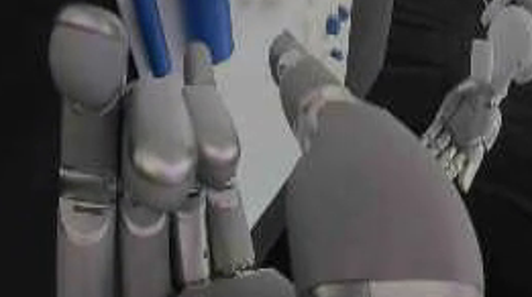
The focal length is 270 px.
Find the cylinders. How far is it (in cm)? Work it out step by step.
Location: (204, 5)
Opposite edges: (182, 11), (229, 6)
Span in the image = sqrt((229 - 182)^2 + (11 - 6)^2) = 47 px
Physical span ≈ 3.3 cm
Depth = focal length * physical span / span in the image = 270 * 3.3 / 47 = 19.0 cm
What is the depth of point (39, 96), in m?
0.132
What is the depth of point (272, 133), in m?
0.342
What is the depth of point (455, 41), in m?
1.783
